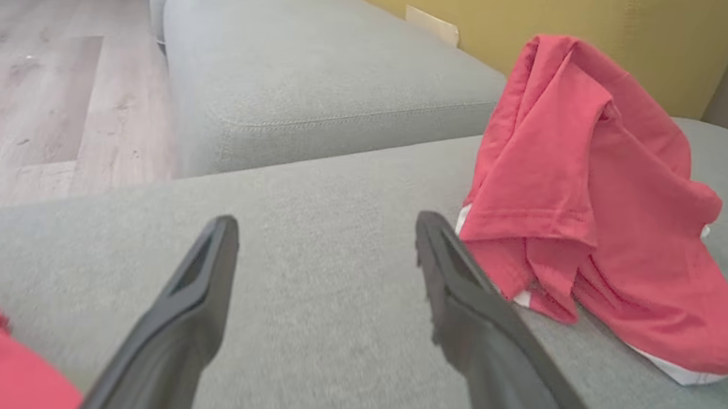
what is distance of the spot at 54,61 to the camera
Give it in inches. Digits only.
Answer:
67.2
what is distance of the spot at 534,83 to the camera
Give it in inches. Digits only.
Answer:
11.5
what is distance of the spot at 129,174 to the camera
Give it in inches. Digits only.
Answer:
42.2
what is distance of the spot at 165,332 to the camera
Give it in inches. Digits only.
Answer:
2.9
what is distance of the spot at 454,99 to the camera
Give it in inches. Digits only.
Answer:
28.5
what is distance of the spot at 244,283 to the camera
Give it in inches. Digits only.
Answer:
11.7
